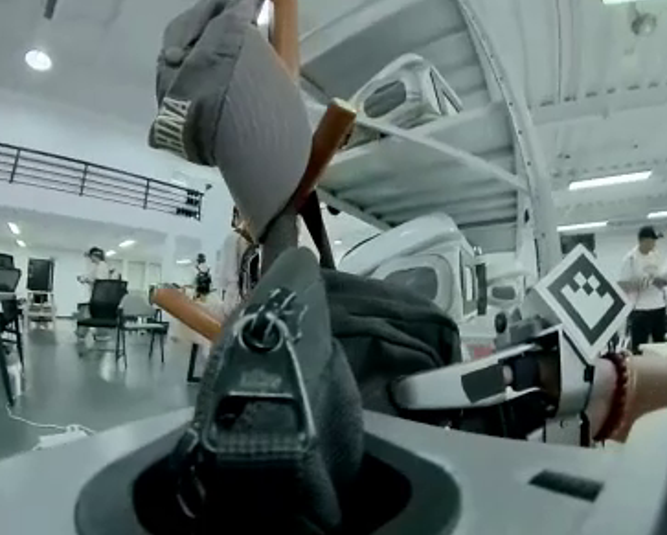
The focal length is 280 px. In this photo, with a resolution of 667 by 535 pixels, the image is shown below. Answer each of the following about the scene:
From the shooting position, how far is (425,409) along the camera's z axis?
18.3 cm

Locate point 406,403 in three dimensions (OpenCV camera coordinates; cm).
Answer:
(5.4, 9.4, 18.8)

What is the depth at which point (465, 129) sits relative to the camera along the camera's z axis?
0.562m

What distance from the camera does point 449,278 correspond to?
562 mm

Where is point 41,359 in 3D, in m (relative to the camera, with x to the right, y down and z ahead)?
(-2.888, 0.991, 1.735)

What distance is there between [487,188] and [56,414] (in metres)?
2.388

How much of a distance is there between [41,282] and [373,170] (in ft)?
13.919

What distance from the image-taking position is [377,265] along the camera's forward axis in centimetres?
64.5

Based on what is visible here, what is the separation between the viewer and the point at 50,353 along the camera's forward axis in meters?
1.963

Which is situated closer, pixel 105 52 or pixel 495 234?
pixel 495 234

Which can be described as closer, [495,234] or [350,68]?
[350,68]

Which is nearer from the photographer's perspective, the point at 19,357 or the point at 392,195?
the point at 392,195

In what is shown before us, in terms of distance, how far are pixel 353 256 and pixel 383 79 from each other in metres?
0.441

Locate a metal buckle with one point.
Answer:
[260, 353]

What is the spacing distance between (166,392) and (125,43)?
539.6 centimetres

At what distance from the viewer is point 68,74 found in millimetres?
2980

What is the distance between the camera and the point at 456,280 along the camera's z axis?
569 millimetres

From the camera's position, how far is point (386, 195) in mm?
995
